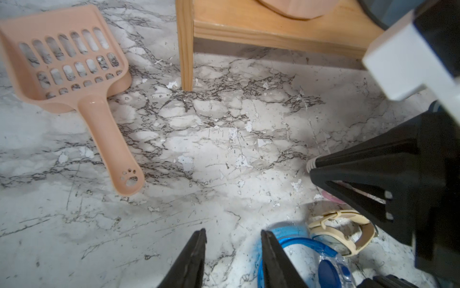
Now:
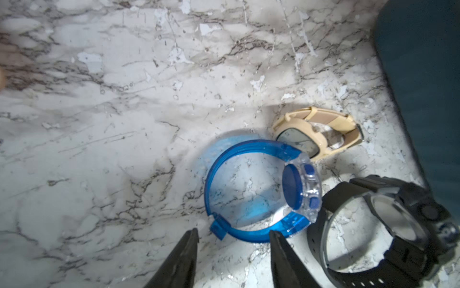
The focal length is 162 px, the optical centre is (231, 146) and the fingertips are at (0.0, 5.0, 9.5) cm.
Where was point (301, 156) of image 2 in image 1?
[337, 257]
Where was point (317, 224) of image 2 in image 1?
out of view
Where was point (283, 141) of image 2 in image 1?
[320, 239]
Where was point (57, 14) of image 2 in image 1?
[169, 129]
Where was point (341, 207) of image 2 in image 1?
out of view
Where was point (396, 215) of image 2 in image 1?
out of view
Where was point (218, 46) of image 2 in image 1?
[269, 155]
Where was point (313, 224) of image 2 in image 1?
out of view
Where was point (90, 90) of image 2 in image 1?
[182, 183]
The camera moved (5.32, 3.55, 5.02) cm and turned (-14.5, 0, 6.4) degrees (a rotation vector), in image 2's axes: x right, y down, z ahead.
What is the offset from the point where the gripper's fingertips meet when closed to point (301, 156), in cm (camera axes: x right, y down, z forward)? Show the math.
In image 1: (337, 257)
Lens distortion: small, but non-square pixels can throw off triangulation
Depth ≈ 10.8 cm
Right of the camera = (x - centre x) × depth / focal length = (301 - 231) × 10.8 / 162 = 4.7 cm
Down from the camera = (y - centre y) × depth / focal length = (156 - 146) × 10.8 / 162 = 0.7 cm
From the fingertips = (right, down, depth) - fingertips = (4.7, 0.7, 10.8) - (0.0, 5.0, 9.5) = (4.7, -4.3, 1.3) cm
Between the fingers? no
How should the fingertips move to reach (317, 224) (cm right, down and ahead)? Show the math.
In image 1: out of view, so can't triangulate
Depth ≈ 11.6 cm
Right of the camera ≈ 6.2 cm
Down from the camera ≈ 5.3 cm
From the fingertips = (right, down, depth) - fingertips = (6.2, 5.3, 11.6) - (0.0, 5.0, 9.5) = (6.2, 0.3, 2.1) cm
Between the fingers? no
